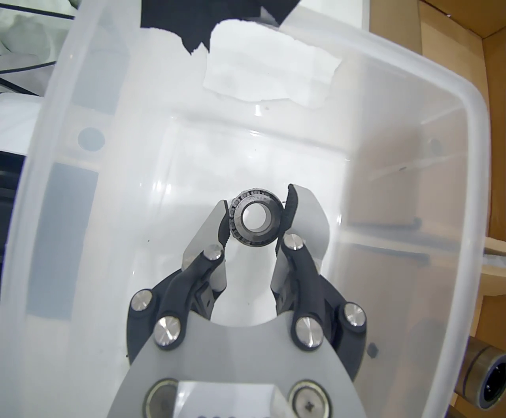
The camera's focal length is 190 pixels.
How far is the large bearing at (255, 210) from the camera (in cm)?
12.1
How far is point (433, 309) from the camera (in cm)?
8.8
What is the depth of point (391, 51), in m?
0.080
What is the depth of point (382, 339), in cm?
11.1
